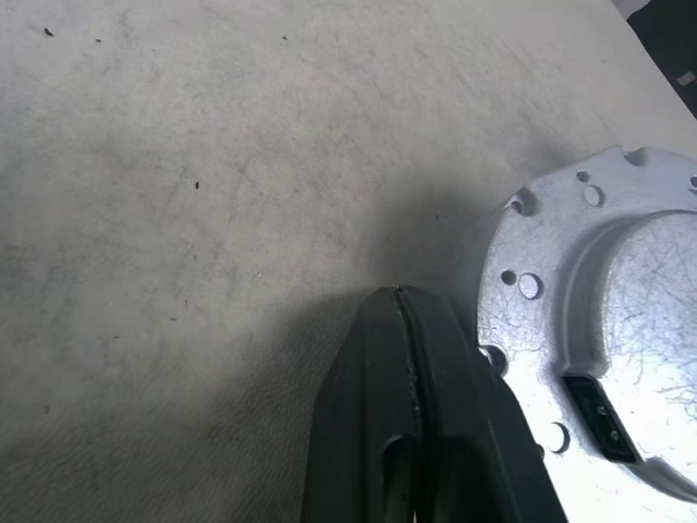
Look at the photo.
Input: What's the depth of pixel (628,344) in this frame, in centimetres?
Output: 7.9 cm
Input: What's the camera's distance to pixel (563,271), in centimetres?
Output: 8.9 cm
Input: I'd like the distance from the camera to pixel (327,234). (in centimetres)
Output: 10.8 cm
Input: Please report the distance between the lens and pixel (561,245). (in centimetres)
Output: 9.1 cm
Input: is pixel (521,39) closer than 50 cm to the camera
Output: yes
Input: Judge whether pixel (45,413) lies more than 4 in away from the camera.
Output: no
